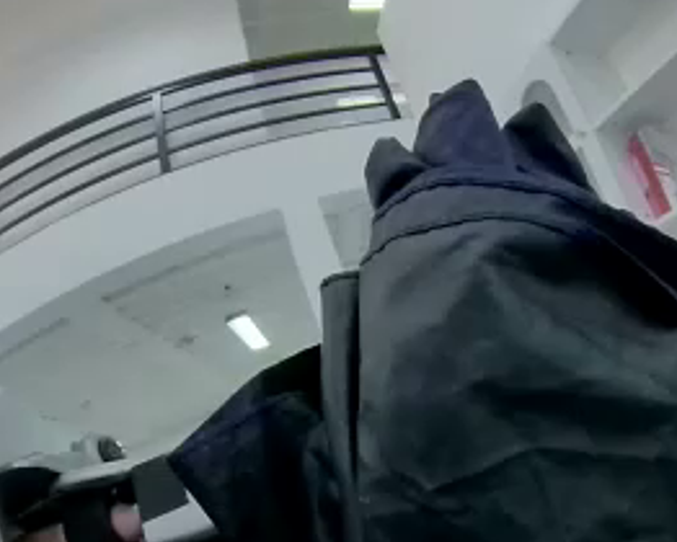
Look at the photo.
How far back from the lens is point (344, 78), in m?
It's roughly 2.981 m from the lens.
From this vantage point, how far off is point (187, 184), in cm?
Somewhere near 249.0 cm.
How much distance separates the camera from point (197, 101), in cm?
The camera is 286.3 cm from point (197, 101).
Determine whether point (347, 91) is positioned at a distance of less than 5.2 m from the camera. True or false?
true
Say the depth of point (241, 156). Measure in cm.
The depth is 252.5 cm.
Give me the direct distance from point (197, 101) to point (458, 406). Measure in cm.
Approximately 318.8 cm.
